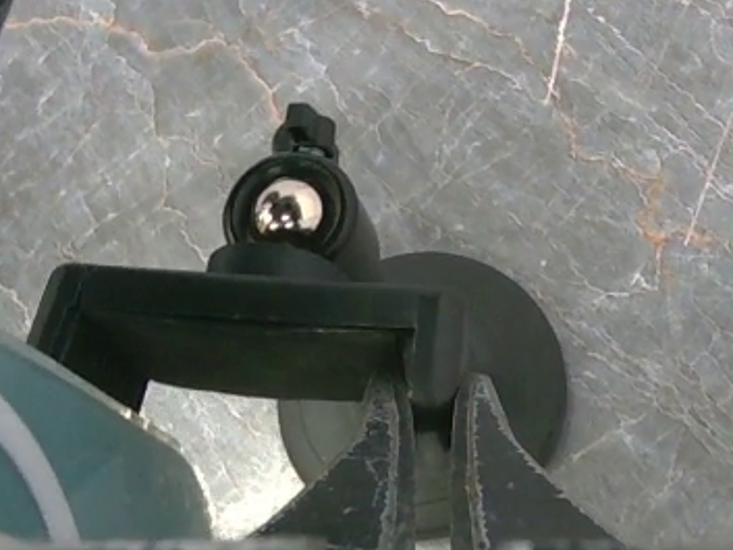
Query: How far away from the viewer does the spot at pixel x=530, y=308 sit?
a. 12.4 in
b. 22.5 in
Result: a.
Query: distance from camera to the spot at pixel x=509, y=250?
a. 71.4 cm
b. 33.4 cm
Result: b.
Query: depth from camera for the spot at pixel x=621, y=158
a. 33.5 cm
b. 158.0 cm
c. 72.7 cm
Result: a.
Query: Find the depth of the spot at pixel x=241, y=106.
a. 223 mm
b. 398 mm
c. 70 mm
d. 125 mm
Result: b.
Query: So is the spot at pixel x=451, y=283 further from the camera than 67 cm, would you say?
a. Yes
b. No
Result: b.
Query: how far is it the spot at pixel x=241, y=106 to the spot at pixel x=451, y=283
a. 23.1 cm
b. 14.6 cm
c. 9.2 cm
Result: b.
